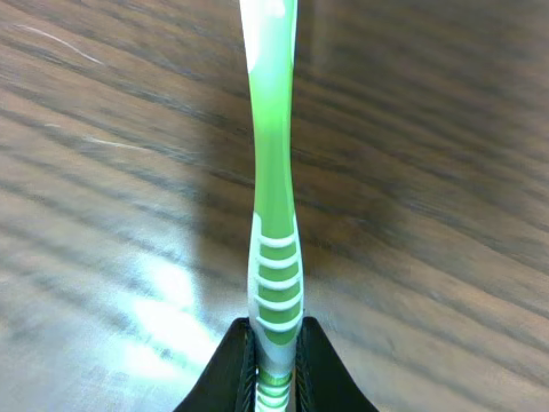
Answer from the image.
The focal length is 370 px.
Q1. Range to point 495,304? (in m)
A1. Somewhere near 0.115 m.

Q2. In this picture, how far from the camera is point 118,393? (in m)
A2. Around 0.119 m.

Q3. Report the depth value at point 121,81. (in m)
A3. It's about 0.104 m away.

Q4. Depth reading at point 136,341? (in m)
A4. Depth: 0.115 m.

Q5. Is point 392,251 at less than 0.2 m from the camera?
A5. Yes

